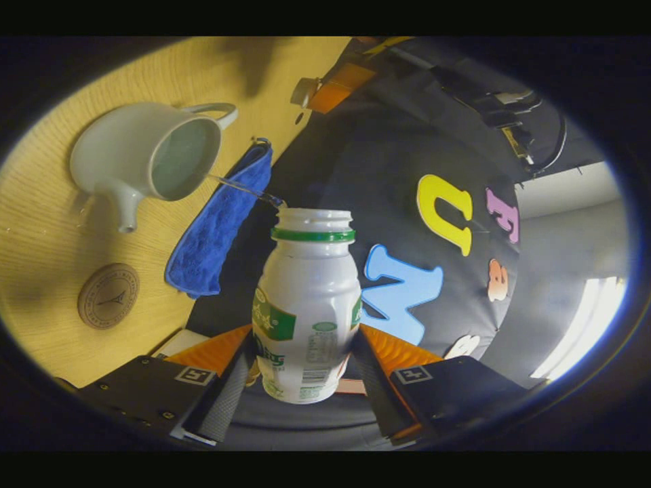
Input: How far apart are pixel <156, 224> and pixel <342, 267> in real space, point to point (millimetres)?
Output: 190
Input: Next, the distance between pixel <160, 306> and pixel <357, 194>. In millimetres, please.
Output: 529
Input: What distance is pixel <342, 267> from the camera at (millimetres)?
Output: 104
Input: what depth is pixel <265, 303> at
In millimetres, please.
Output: 99
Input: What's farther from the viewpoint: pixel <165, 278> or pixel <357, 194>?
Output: pixel <357, 194>
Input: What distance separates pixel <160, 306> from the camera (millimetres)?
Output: 220
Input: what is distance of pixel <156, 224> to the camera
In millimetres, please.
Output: 154
